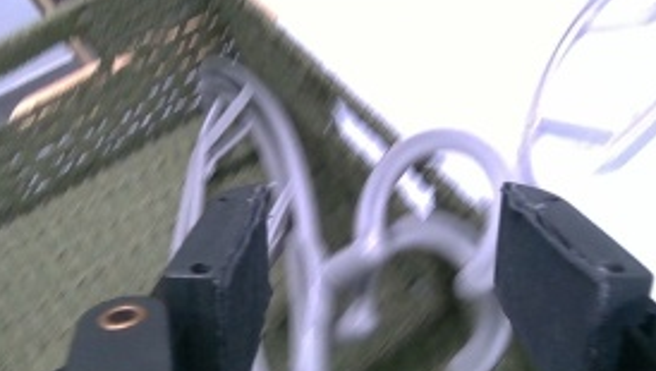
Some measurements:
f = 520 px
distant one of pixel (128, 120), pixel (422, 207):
pixel (128, 120)
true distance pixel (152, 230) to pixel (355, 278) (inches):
7.3
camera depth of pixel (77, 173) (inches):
14.3
